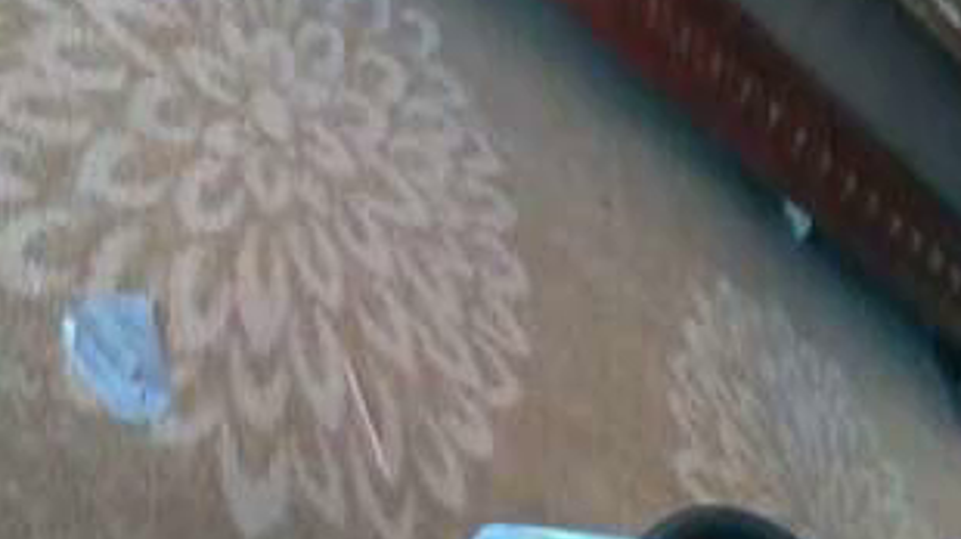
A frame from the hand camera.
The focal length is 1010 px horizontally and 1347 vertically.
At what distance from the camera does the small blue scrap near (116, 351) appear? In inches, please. Close to 19.9 in.
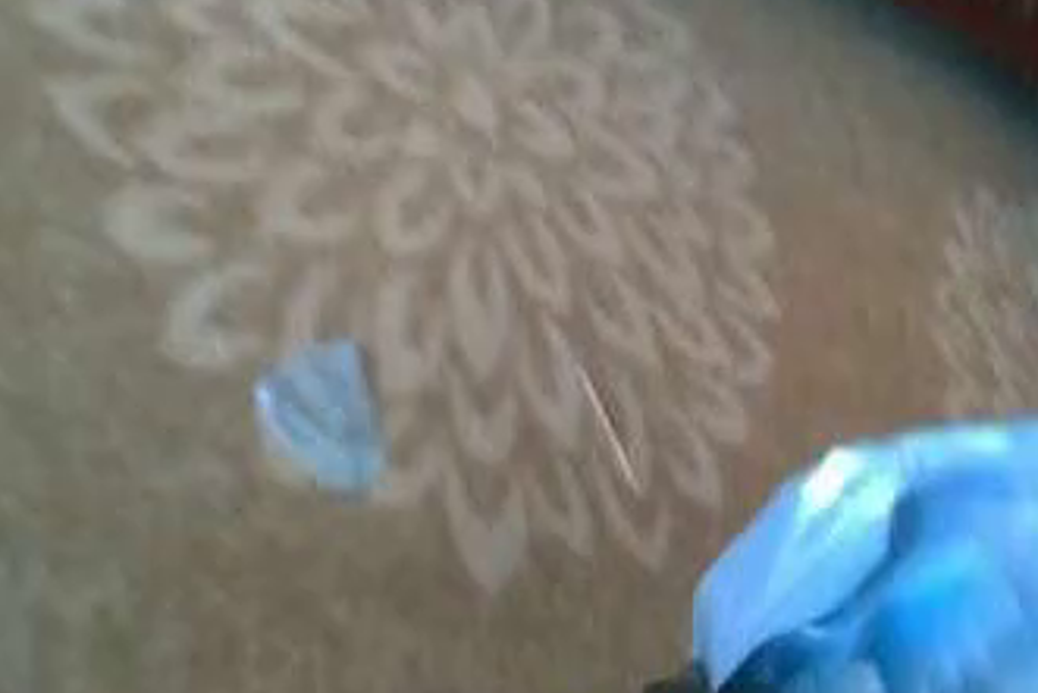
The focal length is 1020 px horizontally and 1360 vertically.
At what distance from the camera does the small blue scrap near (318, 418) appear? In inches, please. Close to 18.0 in.
